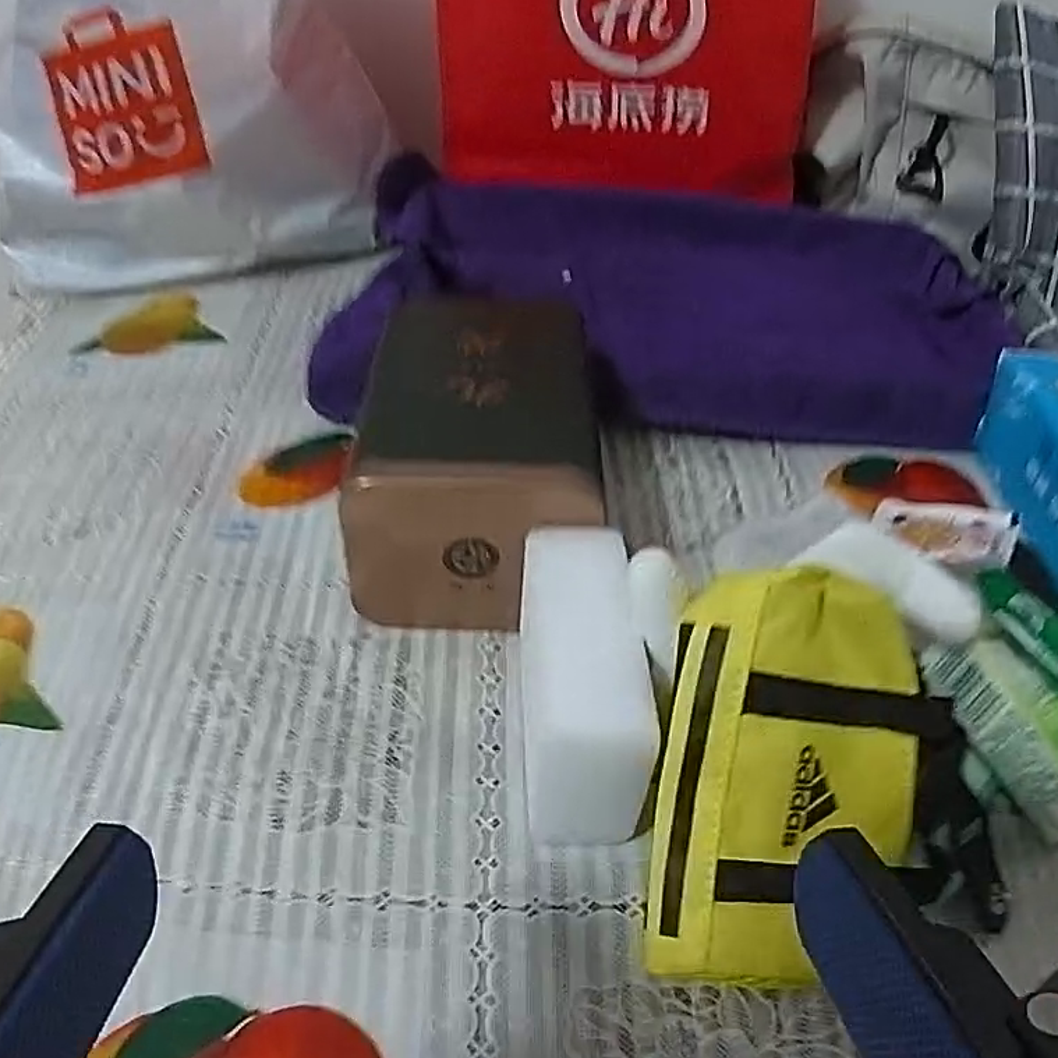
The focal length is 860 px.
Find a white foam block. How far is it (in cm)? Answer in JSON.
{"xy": [586, 679], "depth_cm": 21.1}
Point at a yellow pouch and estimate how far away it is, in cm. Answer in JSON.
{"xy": [803, 724], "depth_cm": 20.5}
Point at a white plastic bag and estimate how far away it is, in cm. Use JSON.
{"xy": [176, 119], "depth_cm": 37.2}
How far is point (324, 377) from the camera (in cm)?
35.6
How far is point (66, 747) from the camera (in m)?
0.253
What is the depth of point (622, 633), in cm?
21.7
